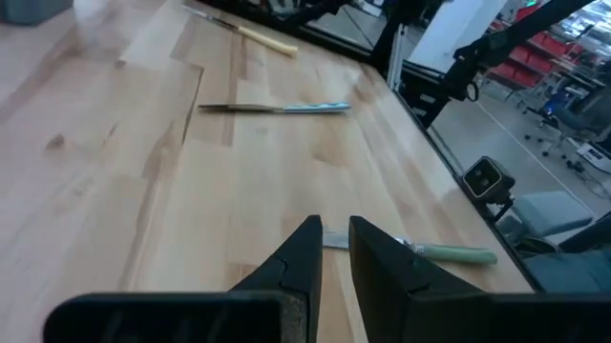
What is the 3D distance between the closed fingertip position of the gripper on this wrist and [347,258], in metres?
0.155

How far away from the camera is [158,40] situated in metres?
0.411

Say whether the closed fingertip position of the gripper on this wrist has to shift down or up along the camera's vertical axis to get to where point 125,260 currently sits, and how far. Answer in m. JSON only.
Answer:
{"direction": "down", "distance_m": 0.032}

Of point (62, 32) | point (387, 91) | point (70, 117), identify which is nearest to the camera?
point (70, 117)

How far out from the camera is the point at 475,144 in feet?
11.402

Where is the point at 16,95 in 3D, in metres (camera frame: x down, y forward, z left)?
(-0.063, 0.244, 0.233)

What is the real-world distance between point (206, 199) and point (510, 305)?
23.2cm

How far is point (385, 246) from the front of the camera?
0.263 ft

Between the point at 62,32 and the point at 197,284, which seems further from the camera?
the point at 62,32

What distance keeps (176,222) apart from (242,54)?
350 mm

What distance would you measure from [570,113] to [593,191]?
1000 mm

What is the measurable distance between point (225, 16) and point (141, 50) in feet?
0.882

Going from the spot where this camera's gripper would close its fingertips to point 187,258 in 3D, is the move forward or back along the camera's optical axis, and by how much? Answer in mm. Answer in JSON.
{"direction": "forward", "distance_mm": 90}

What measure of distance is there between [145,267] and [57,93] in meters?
0.189

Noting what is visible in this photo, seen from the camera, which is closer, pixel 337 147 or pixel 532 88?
pixel 337 147

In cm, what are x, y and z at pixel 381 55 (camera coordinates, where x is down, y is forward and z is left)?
(-28.1, 72.7, -17.2)

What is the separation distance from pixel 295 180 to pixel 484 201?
0.267 meters

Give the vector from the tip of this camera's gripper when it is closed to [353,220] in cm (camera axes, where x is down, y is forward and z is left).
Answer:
(-0.4, -0.8, -0.5)

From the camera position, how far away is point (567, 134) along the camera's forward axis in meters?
3.898

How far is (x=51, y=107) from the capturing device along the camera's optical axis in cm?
24.9

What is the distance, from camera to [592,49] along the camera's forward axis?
369.6 cm

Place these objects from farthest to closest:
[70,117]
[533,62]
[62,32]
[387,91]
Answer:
[533,62]
[387,91]
[62,32]
[70,117]

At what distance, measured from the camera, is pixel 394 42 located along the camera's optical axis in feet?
2.284

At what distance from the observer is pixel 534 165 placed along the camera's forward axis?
3720mm

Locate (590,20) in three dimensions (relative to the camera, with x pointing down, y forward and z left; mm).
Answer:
(-1866, 3707, -3408)

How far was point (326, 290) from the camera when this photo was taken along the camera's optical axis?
224mm

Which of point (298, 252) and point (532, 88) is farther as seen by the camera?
point (532, 88)
